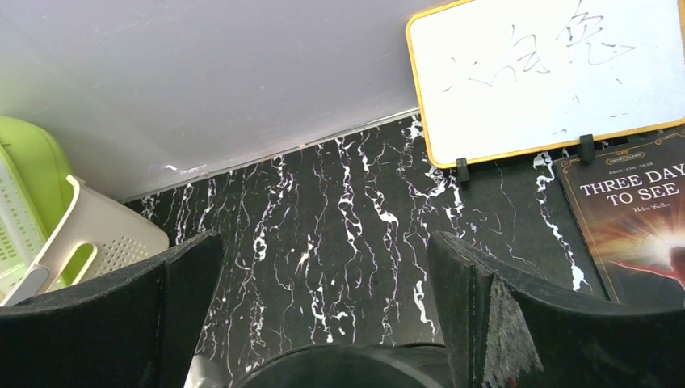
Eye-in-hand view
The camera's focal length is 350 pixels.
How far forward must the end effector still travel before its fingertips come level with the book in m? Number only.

0.173

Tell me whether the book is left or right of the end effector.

right

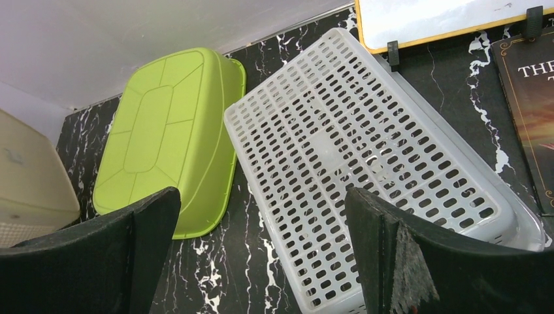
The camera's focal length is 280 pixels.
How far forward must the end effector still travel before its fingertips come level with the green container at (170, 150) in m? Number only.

0.217

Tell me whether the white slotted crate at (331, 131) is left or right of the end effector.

right

